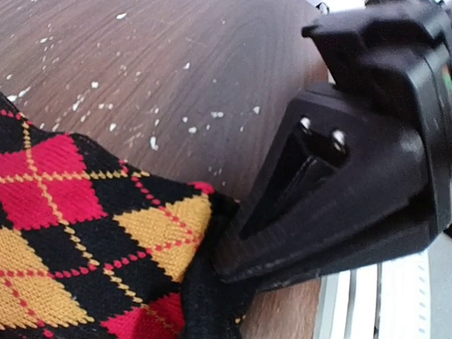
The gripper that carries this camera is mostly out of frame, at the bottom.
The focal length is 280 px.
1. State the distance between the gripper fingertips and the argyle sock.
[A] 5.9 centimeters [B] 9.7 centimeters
A
